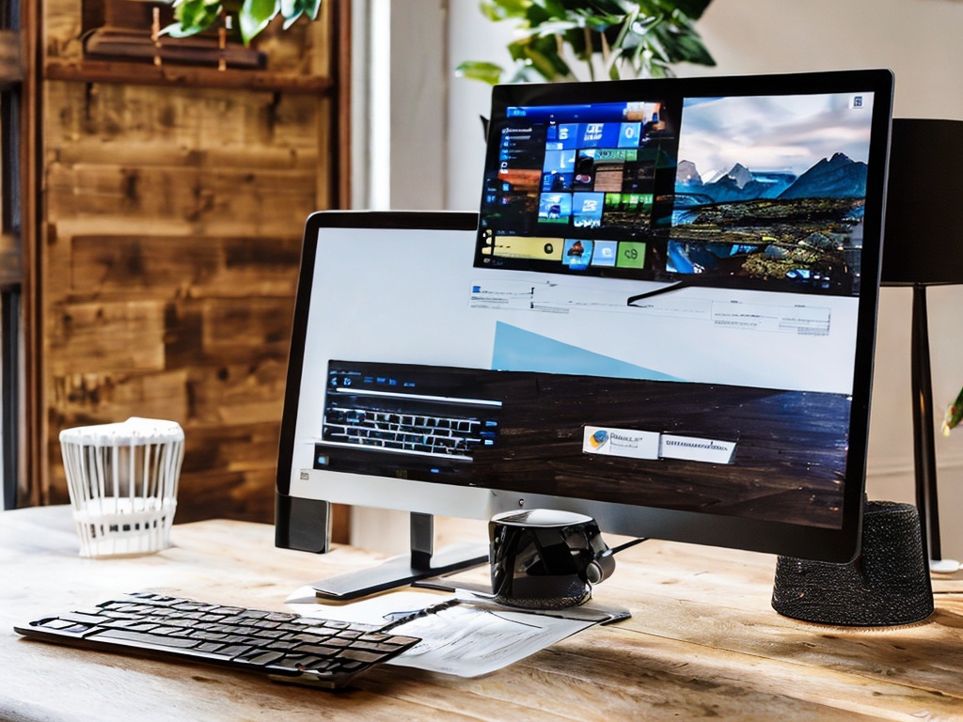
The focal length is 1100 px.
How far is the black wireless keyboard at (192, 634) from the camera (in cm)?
98.4
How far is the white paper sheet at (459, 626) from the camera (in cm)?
105.5
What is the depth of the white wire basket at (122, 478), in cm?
145.1
